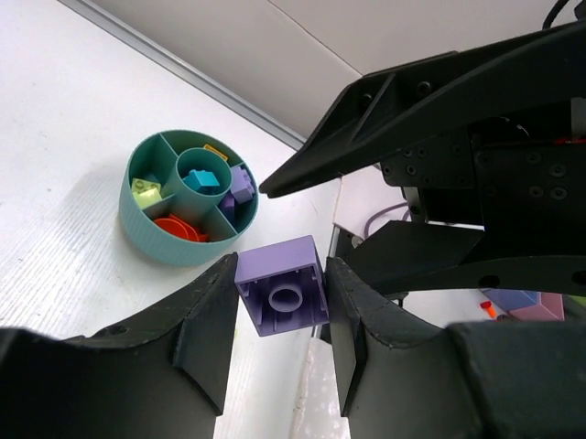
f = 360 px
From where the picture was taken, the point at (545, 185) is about 5.6 inches away.
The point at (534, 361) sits 1.2 inches from the camera.
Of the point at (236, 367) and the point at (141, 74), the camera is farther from the point at (141, 74).
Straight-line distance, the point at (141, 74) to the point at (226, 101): 5.9 inches.
